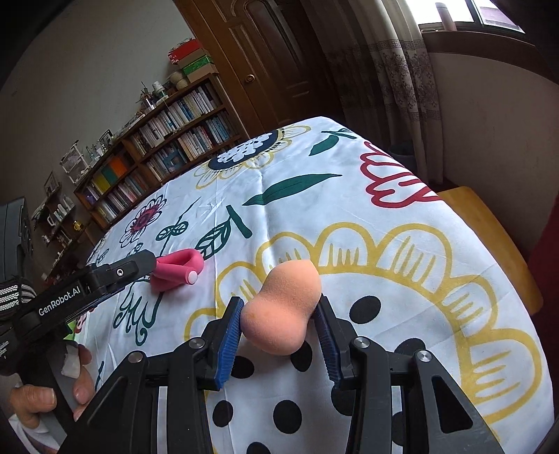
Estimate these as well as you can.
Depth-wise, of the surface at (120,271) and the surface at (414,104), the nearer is the surface at (120,271).
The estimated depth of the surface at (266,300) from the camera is 0.103 metres.
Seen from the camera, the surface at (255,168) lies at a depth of 0.309 metres.
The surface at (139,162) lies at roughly 1.297 metres from the camera.
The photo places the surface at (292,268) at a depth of 0.112 metres.
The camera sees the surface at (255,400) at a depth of 0.102 metres.
